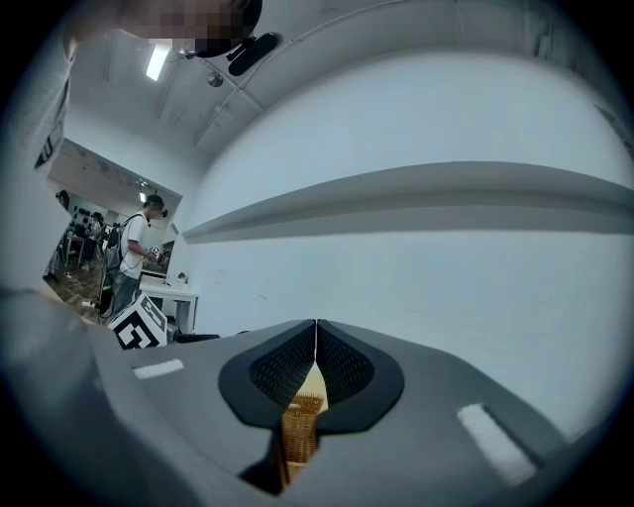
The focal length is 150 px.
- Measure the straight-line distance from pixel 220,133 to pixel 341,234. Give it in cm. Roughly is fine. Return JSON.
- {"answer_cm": 266}
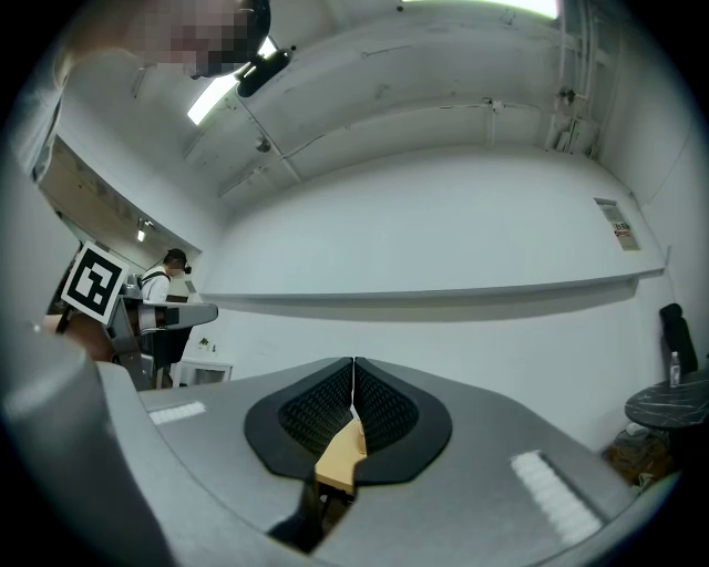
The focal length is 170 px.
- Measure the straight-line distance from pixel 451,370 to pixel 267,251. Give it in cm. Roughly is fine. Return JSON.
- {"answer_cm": 182}
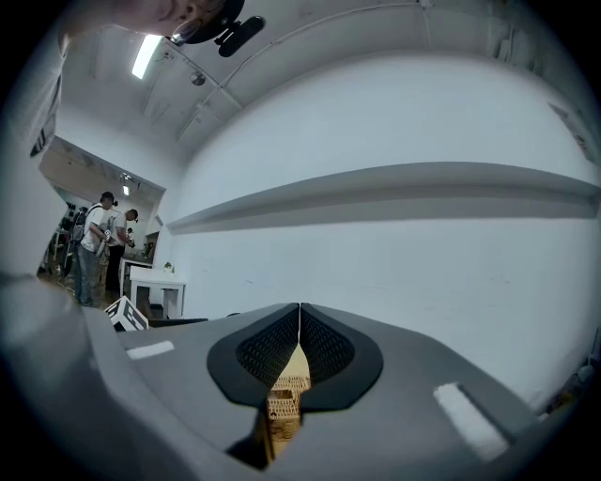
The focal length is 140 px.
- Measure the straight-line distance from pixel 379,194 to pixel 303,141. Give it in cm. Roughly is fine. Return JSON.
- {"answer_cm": 48}
